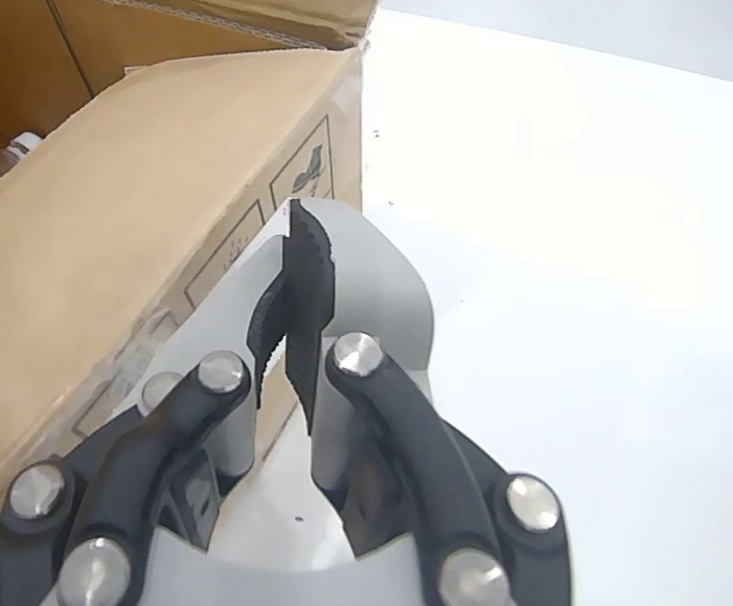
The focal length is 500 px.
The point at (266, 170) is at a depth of 0.126 m.
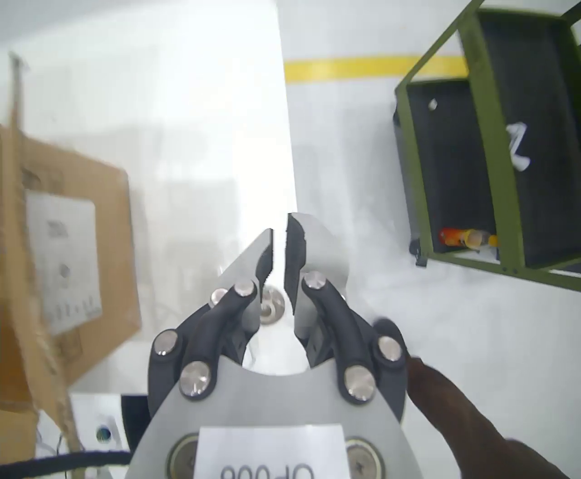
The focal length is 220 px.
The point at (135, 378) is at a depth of 0.317 m.
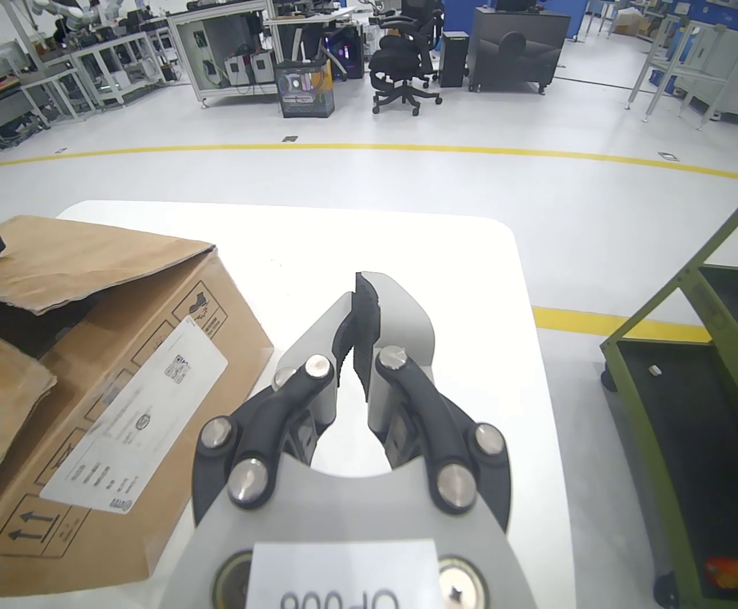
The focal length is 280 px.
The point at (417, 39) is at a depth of 2.119 m.
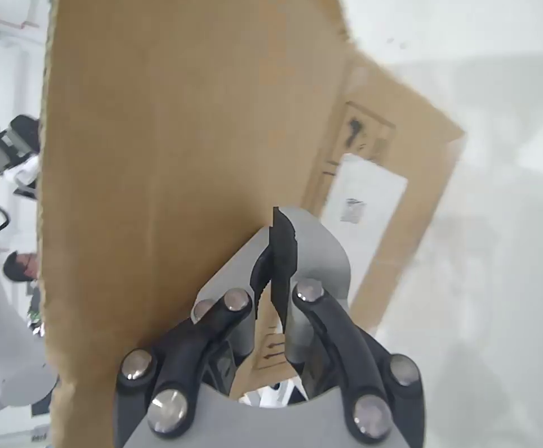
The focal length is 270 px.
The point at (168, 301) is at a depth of 0.102 m.
